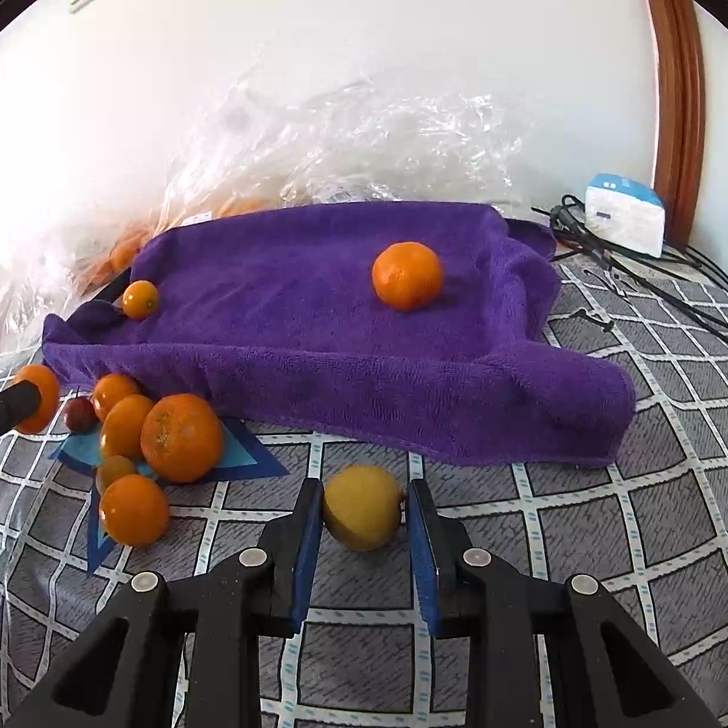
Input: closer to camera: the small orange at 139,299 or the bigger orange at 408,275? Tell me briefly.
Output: The closer one is the bigger orange.
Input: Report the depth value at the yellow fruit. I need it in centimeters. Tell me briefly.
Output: I'd say 10.1 cm.
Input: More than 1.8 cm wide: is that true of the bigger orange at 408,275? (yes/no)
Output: yes
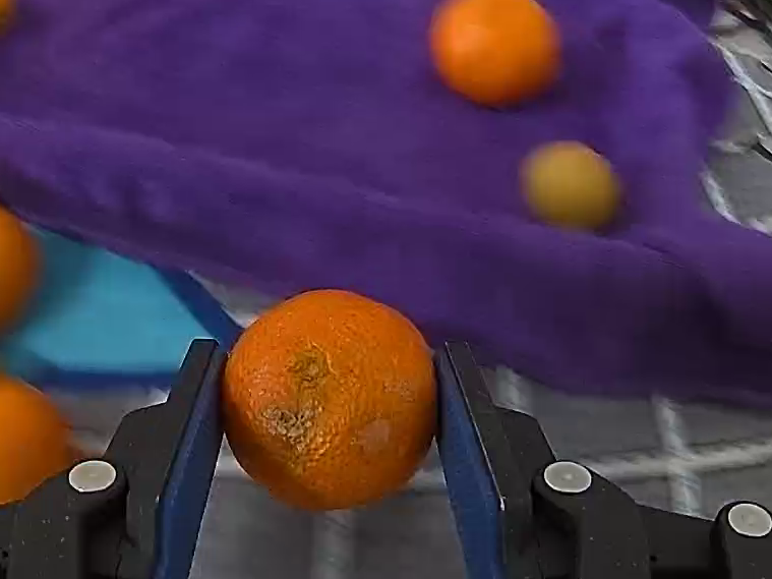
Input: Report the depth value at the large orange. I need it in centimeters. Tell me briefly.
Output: I'd say 9.1 cm.
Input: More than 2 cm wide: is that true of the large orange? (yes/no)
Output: yes
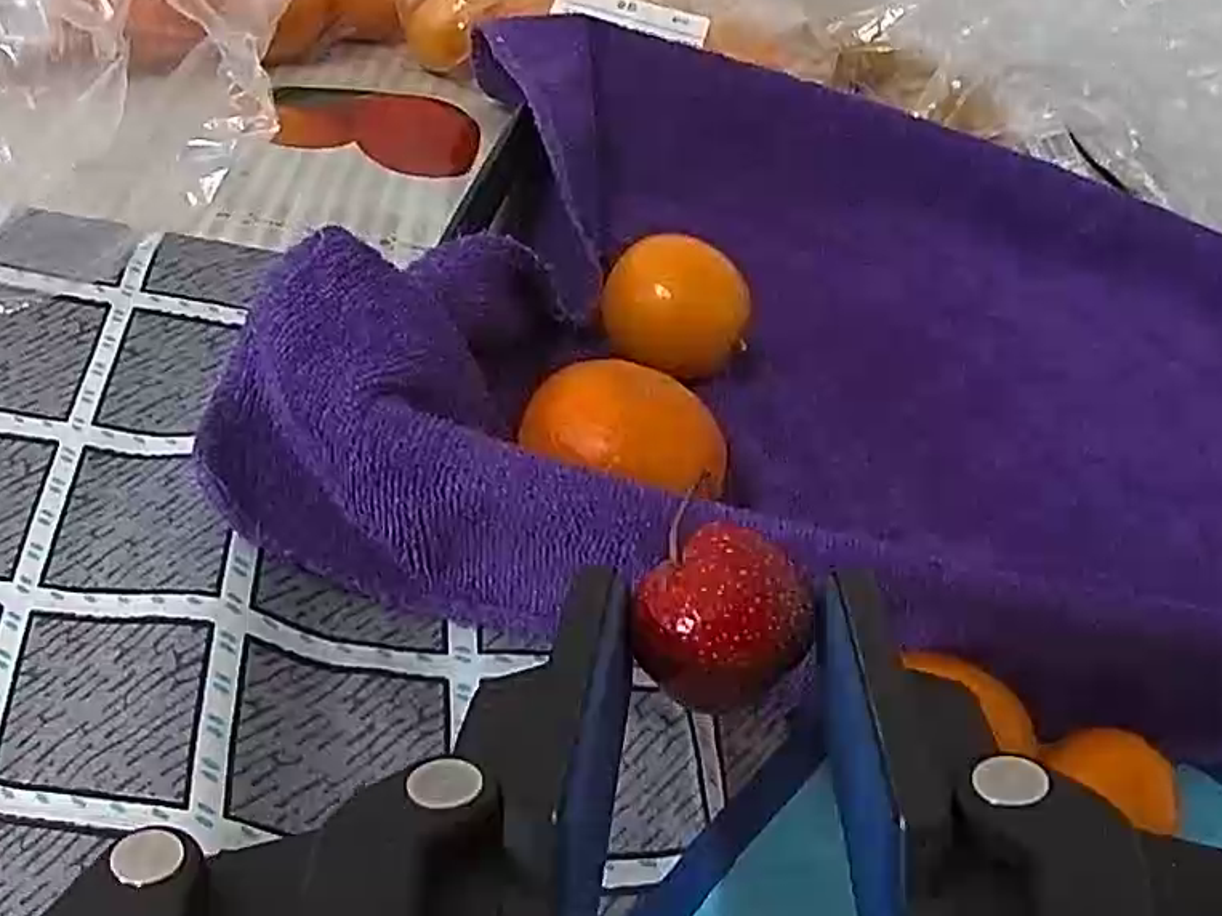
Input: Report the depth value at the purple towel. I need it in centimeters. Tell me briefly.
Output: I'd say 31.4 cm.
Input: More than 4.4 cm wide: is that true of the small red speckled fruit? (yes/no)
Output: no
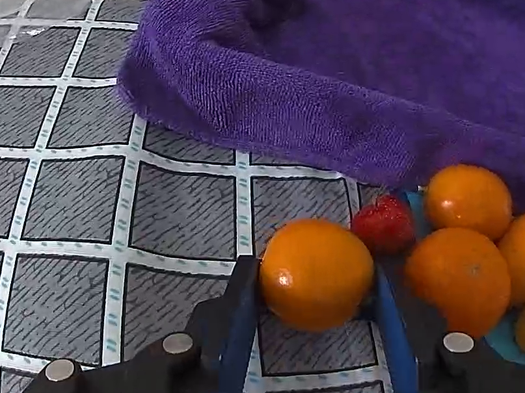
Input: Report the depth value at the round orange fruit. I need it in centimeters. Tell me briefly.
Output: I'd say 10.7 cm.
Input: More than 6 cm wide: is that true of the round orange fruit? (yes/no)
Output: no
